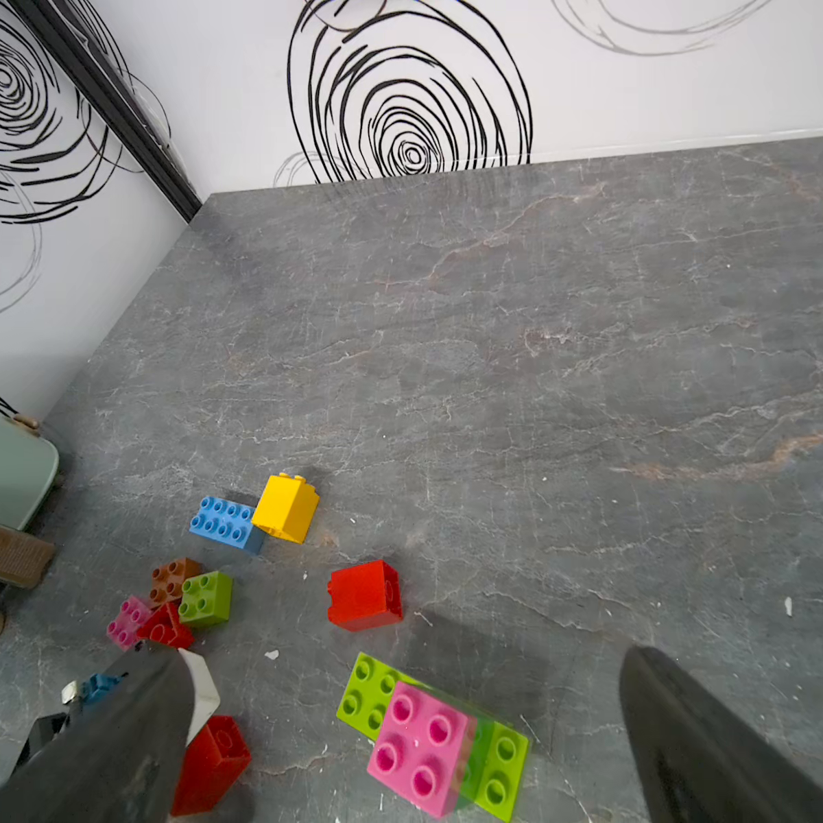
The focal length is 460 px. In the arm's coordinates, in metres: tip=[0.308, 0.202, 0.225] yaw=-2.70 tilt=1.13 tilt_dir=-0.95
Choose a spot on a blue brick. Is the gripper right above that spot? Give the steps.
Blue brick: at (223, 518)
Where the gripper would land: (538, 736)
Offset right in the image ≈ -0.234 m
Offset up in the image ≈ 0.142 m
Image right, in the arm's axes = (cos(yaw), sin(yaw)) = (cos(-2.70), sin(-2.70)) = (-0.904, -0.427)
Image up, in the arm's axes = (-sin(yaw), cos(yaw)) = (0.427, -0.904)
Move = offset right × image right + offset up × image up = -0.234 × (-0.904, -0.427) + 0.142 × (0.427, -0.904) = (0.272, -0.028) m
New position = tip + move = (0.308, 0.202) + (0.272, -0.028) = (0.580, 0.174) m
Distance to move = √(0.272² + (-0.028)²) = 0.273 m
Lined up (within 0.02 m)? 0.273 ≥ 0.02, so no
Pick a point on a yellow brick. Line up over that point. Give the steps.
Yellow brick: at (288, 504)
Where the gripper would land: (538, 736)
Offset right in the image ≈ -0.163 m
Offset up in the image ≈ 0.138 m
Image right, in the arm's axes = (cos(yaw), sin(yaw)) = (cos(-2.70), sin(-2.70)) = (-0.904, -0.427)
Image up, in the arm's axes = (-sin(yaw), cos(yaw)) = (0.427, -0.904)
Move = offset right × image right + offset up × image up = -0.163 × (-0.904, -0.427) + 0.138 × (0.427, -0.904) = (0.206, -0.055) m
New position = tip + move = (0.308, 0.202) + (0.206, -0.055) = (0.514, 0.147) m
Distance to move = √(0.206² + (-0.055)²) = 0.213 m
Lined up before the move (within 0.02 m)? 0.213 ≥ 0.02, so no
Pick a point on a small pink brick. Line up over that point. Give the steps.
Small pink brick: at (137, 612)
Where the gripper would land: (538, 736)
Offset right in the image ≈ -0.297 m
Offset up in the image ≈ 0.076 m
Image right, in the arm's axes = (cos(yaw), sin(yaw)) = (cos(-2.70), sin(-2.70)) = (-0.904, -0.427)
Image up, in the arm's axes = (-sin(yaw), cos(yaw)) = (0.427, -0.904)
Move = offset right × image right + offset up × image up = -0.297 × (-0.904, -0.427) + 0.076 × (0.427, -0.904) = (0.301, 0.058) m
New position = tip + move = (0.308, 0.202) + (0.301, 0.058) = (0.609, 0.260) m
Distance to move = √(0.301² + 0.058²) = 0.307 m
Lined up before the move (within 0.02 m)? 0.307 ≥ 0.02, so no
